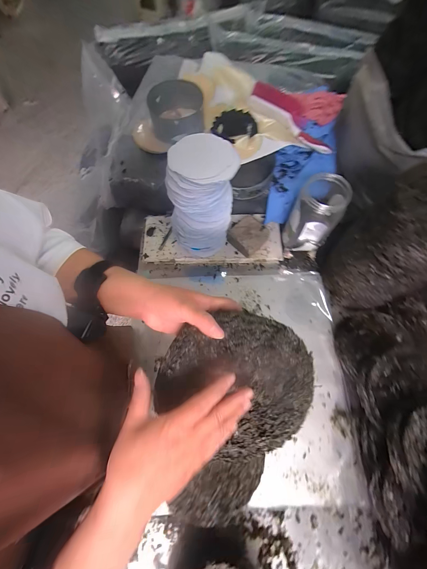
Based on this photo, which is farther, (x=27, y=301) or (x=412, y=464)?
(x=412, y=464)

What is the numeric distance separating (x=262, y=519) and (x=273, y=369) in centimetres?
48.8

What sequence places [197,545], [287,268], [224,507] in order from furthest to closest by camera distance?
[287,268], [197,545], [224,507]

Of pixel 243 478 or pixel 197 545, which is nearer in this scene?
pixel 243 478

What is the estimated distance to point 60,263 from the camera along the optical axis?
28.2 centimetres

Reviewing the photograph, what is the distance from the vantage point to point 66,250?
0.298 m

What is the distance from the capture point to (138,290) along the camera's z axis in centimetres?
27.7

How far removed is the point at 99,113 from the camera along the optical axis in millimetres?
979

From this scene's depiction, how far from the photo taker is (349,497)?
0.529 m

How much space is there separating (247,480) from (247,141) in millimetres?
812

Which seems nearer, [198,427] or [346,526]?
[198,427]

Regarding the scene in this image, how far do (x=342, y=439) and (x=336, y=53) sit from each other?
1348mm

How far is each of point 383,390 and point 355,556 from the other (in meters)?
0.358

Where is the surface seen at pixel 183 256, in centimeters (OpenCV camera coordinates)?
(-9.6, -9.0, 72.2)

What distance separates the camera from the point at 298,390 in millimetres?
286

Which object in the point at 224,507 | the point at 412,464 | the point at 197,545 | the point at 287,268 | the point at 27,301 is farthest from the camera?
the point at 287,268

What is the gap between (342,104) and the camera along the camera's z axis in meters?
0.691

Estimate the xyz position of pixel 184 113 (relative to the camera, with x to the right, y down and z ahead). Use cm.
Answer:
(-9.9, -58.5, 77.6)

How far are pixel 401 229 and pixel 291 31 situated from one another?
101.7 cm

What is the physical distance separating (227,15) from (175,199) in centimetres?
115.8

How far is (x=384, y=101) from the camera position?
1.965 ft

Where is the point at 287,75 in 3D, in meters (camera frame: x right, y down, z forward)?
(0.298, -0.849, 0.918)

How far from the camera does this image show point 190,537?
19.92 inches
